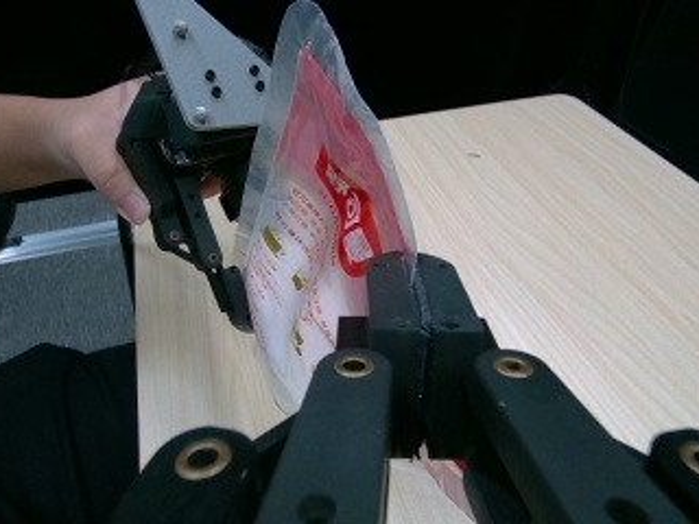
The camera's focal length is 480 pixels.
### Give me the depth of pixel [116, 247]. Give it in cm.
Looks like 131.6 centimeters.

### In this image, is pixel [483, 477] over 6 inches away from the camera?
no

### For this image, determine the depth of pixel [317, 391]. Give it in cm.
I'd estimate 6.7 centimeters.

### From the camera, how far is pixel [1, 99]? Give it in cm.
Close to 31.1 centimeters.

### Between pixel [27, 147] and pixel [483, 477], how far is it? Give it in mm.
They're about 343 millimeters apart.

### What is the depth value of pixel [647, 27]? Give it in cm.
Close to 129.9 centimeters.

